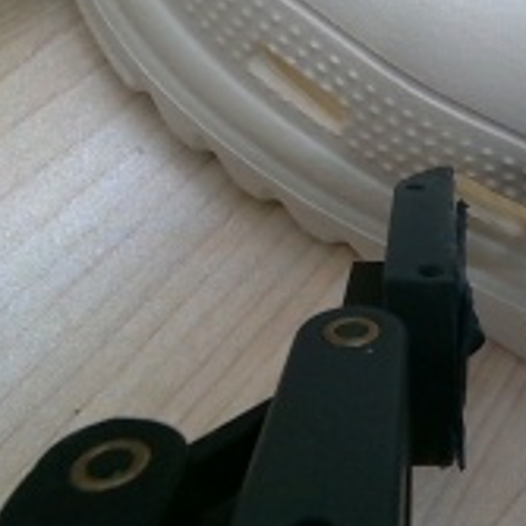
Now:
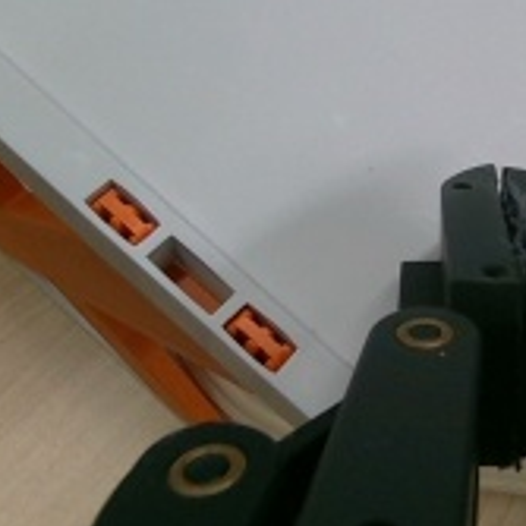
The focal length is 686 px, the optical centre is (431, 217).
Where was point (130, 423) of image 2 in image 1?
out of view
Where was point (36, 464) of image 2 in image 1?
out of view
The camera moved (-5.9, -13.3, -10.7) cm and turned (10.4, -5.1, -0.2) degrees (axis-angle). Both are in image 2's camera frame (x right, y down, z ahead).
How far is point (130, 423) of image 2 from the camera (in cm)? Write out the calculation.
Same point in image 1: out of view, so can't triangulate
Depth ≈ 24.0 cm
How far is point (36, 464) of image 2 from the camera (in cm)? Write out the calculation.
Same point in image 1: out of view, so can't triangulate
Depth ≈ 22.7 cm
